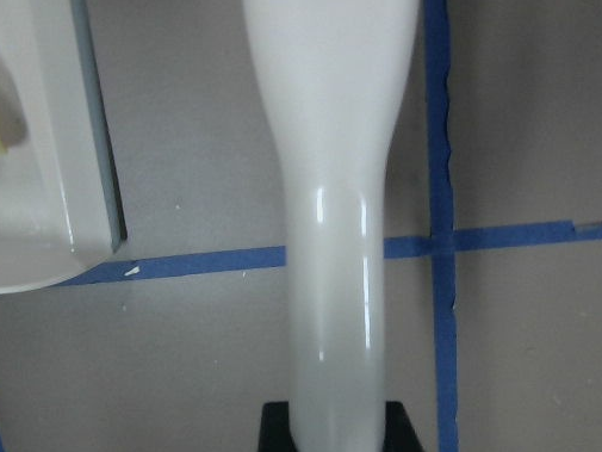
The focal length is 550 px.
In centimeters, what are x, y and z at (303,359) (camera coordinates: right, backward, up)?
(0.1, -12.2, -3.0)

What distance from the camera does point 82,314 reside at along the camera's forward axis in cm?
26.5

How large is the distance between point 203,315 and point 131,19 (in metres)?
0.133

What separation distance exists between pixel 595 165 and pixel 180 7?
7.07 inches

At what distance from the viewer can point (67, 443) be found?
0.288 meters

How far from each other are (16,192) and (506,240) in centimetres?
21.6

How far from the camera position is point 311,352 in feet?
0.396

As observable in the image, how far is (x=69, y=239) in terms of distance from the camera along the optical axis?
247mm

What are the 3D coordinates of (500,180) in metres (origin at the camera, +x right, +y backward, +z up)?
(0.083, -0.233, 0.019)

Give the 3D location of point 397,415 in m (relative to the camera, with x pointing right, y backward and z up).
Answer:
(0.026, -0.146, -0.050)

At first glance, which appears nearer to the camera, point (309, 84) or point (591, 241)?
point (309, 84)

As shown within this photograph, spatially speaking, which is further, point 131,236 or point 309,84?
point 131,236

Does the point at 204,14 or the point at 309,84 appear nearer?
the point at 309,84

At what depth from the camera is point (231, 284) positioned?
255 millimetres

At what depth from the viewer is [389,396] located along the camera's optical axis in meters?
0.267

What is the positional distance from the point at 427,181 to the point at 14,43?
7.10 inches

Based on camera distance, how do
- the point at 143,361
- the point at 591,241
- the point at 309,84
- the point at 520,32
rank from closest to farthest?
the point at 309,84 < the point at 520,32 < the point at 591,241 < the point at 143,361

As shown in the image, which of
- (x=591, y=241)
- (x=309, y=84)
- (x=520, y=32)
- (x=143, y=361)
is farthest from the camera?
(x=143, y=361)

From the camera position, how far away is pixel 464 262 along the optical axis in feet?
0.803

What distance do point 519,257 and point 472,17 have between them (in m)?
0.102

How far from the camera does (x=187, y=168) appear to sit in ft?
0.790

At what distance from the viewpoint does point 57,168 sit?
0.239 meters

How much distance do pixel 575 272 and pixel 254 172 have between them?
5.76 inches
